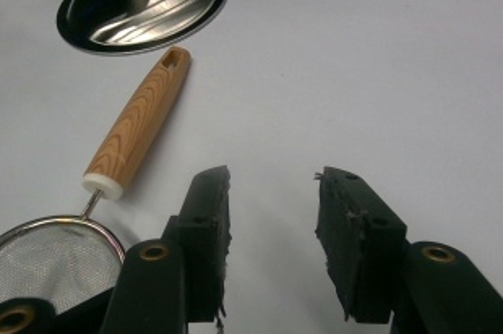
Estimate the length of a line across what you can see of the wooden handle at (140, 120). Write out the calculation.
Physical span ~ 2.3 cm
Edge pixels: (121, 110), (158, 131)
Span in pixels = sqrt((158 - 121)**2 + (131 - 110)**2) = 43 px
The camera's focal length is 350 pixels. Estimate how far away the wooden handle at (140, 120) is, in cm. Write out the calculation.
Distance from the camera = focal length * physical span / span in pixels = 350 * 2.3 / 43 = 18.7 cm
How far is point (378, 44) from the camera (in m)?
0.239
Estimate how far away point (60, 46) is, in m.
0.279
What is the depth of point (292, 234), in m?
0.172
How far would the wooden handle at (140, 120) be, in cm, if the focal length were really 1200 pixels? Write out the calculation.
Distance from the camera = focal length * physical span / span in pixels = 1200 * 2.3 / 43 = 64.2 cm
